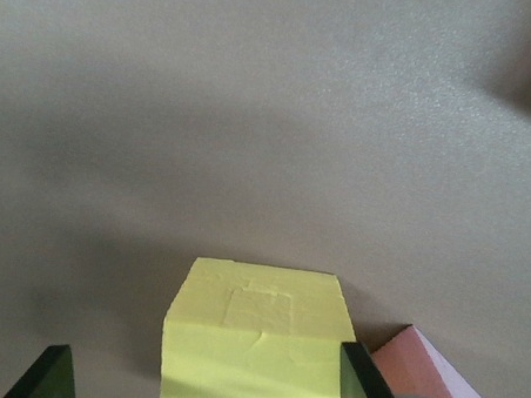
the pink block located at (414, 369) relative to the jaws, all three axes please
Answer in cm.
Right by 7.9 cm, down by 1.4 cm, forward by 0.9 cm
